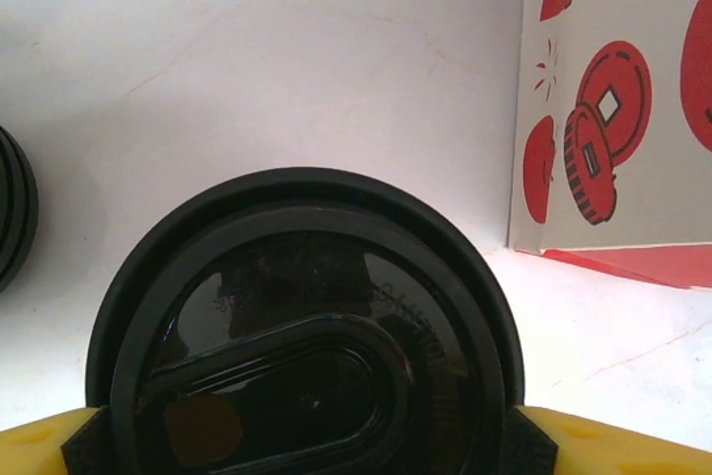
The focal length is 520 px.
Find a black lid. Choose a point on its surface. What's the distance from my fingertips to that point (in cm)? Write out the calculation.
Where the fingertips would meet: pixel (307, 432), depth ≈ 9.4 cm
Black lid: pixel (304, 360), depth ≈ 9.5 cm
Forward = object depth - fingertip depth = 9.5 - 9.4 = 0.1 cm
Right of the fingertips ≈ 0.0 cm
Down from the fingertips ≈ -1.3 cm
Straight-line distance = sqrt(forward^2 + right^2 + down^2) = sqrt(0.1^2 + 0.0^2 + (-1.3)^2) = 1.3 cm
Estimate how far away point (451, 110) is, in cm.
21.8
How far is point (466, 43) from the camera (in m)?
0.22
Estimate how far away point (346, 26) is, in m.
0.22
